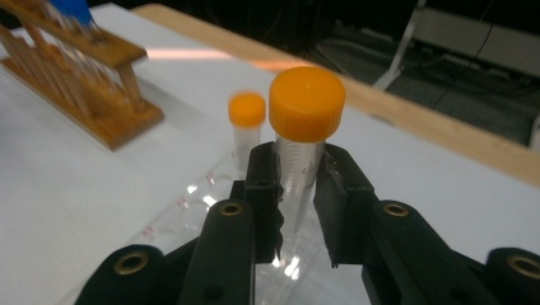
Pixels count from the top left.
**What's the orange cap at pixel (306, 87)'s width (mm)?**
16 millimetres.

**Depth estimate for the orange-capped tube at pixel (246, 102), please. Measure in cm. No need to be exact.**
15 centimetres.

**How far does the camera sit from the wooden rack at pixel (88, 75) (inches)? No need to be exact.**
13 inches.

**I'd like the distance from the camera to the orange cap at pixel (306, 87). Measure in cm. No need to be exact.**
6 centimetres.

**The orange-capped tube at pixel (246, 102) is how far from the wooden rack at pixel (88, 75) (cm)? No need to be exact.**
29 centimetres.

